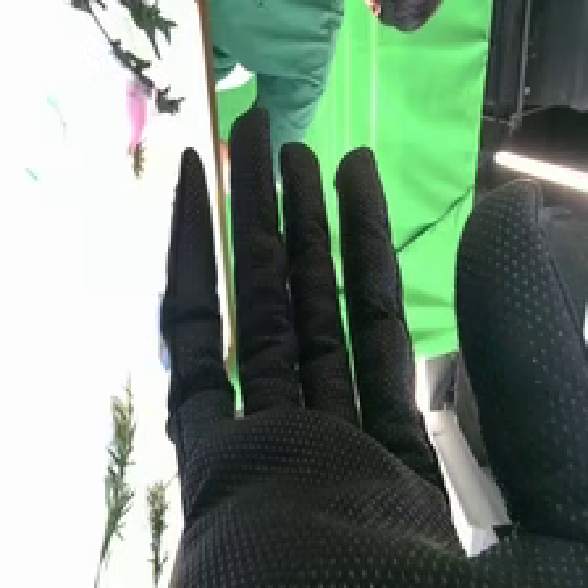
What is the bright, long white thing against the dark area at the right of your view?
It looks like a lit tube or strip light.

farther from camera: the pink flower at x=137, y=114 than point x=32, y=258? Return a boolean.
True

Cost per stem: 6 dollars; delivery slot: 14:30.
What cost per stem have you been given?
The cost per stem is 6 dollars.

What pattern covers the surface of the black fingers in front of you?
Small, evenly spaced dots

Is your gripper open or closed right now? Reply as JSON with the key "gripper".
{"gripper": "open"}

